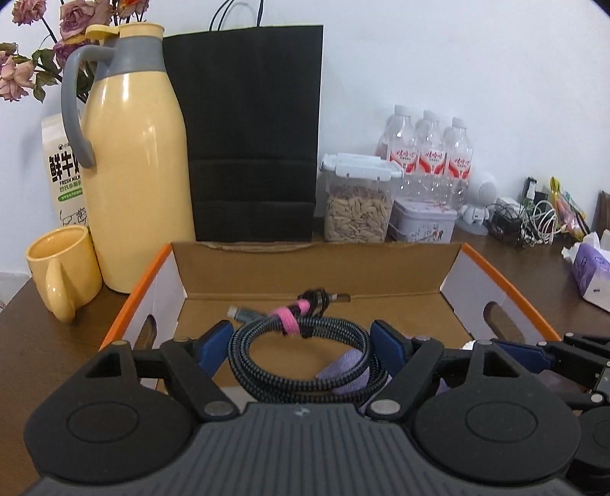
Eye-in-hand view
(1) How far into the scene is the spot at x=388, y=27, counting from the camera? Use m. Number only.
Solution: 0.386
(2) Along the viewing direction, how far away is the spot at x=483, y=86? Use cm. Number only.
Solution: 44.1
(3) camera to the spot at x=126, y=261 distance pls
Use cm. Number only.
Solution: 27.8
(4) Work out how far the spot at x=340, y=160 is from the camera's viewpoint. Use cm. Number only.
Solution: 42.0
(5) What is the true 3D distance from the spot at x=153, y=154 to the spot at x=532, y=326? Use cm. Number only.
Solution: 39.8
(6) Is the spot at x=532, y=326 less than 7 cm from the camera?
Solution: No.
